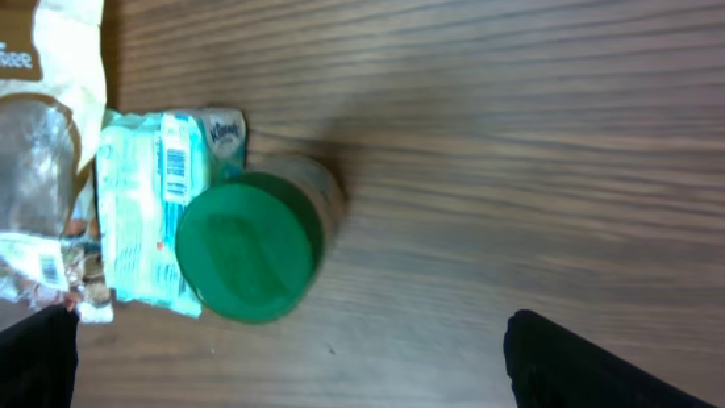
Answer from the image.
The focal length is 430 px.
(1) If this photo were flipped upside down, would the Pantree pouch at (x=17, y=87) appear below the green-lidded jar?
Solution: yes
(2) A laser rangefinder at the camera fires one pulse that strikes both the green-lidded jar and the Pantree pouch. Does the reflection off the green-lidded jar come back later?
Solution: no
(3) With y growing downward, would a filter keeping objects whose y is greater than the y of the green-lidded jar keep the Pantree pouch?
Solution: no
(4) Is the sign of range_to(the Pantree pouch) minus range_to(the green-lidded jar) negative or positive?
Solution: positive
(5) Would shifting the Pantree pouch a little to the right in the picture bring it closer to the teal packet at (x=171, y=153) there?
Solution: yes
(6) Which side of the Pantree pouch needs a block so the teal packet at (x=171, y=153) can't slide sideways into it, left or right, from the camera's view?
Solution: right
